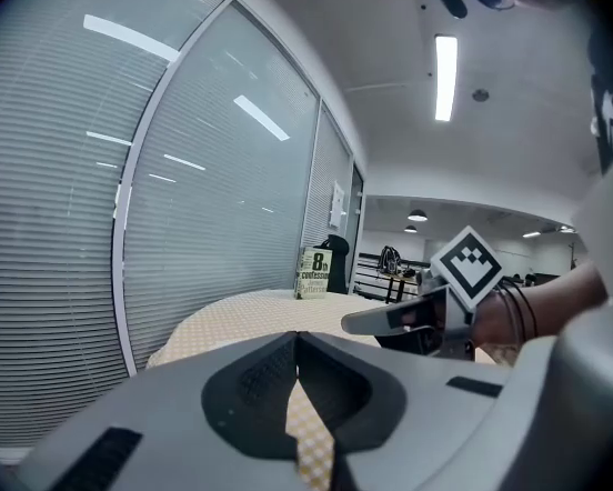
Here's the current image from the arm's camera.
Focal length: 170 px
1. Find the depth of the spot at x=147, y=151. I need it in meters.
Approx. 0.38 metres
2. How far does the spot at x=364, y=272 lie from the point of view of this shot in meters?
Approx. 3.42 metres
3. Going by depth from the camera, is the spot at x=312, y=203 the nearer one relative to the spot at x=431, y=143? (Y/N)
Y
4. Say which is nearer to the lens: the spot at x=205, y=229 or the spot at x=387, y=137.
The spot at x=205, y=229
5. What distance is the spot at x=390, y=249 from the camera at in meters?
Approx. 2.39 metres
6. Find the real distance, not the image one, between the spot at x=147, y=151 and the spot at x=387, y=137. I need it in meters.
Approx. 3.86 metres
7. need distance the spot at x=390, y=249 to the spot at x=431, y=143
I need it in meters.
Approx. 2.30 metres
